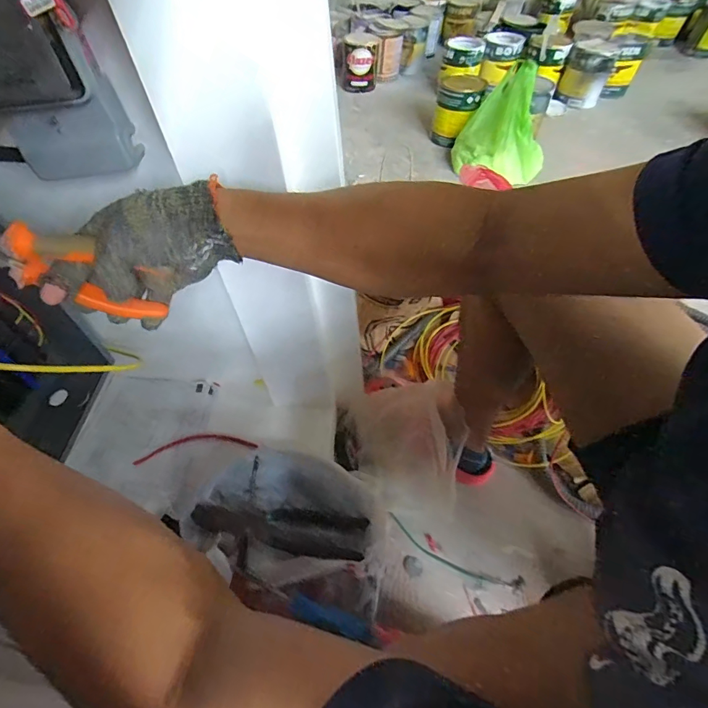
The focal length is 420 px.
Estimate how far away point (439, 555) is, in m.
0.66
